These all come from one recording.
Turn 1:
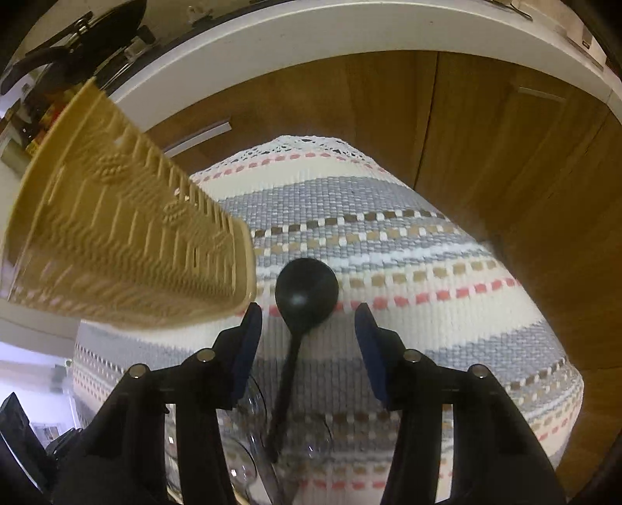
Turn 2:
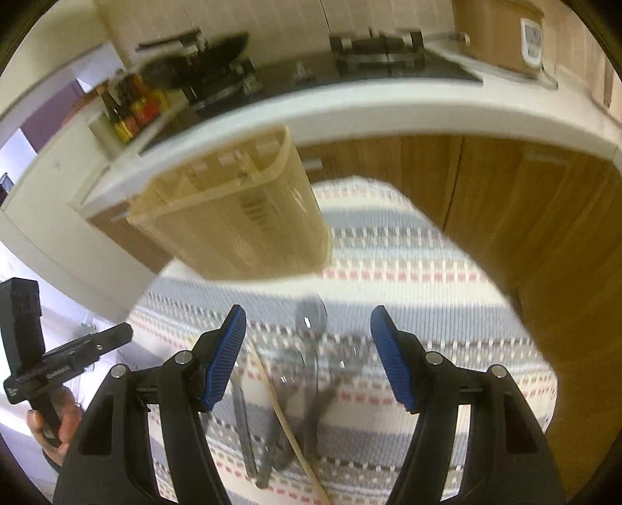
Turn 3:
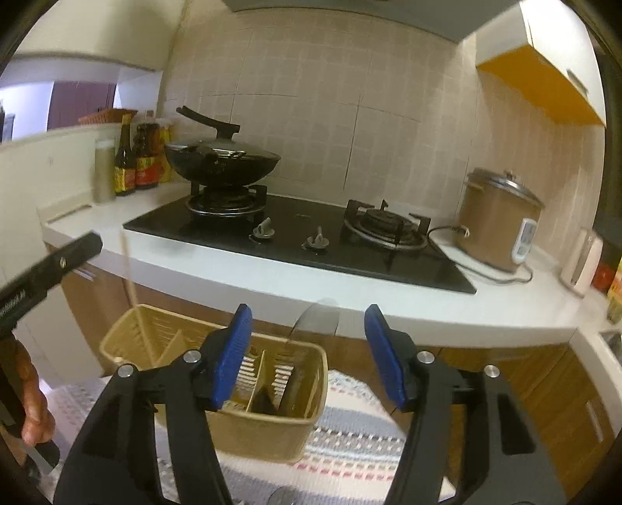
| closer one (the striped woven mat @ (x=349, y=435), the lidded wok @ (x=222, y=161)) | striped woven mat |
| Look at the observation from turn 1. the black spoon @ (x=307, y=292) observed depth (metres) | 0.129 |
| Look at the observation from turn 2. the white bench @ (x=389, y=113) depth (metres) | 0.260 |
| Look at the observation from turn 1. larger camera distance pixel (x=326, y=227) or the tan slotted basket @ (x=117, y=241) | pixel (x=326, y=227) |
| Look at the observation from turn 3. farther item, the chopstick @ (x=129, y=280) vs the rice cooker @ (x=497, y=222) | rice cooker |
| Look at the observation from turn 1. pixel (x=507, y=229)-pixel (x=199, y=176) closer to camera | pixel (x=199, y=176) |
